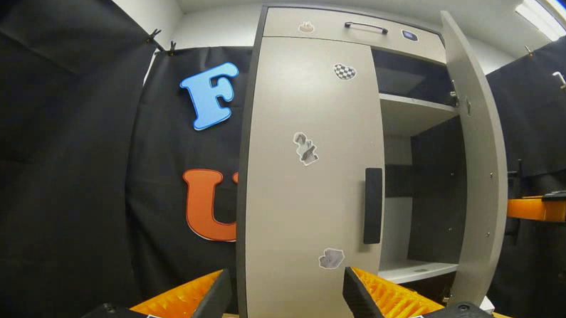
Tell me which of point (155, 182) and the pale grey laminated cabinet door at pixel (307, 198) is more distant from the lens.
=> point (155, 182)
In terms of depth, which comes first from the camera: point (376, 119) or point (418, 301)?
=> point (418, 301)
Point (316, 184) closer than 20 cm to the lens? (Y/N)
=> N
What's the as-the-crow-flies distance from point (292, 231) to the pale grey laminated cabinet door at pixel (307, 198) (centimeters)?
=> 6.6
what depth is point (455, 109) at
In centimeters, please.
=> 41.6
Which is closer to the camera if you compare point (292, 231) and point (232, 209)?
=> point (292, 231)
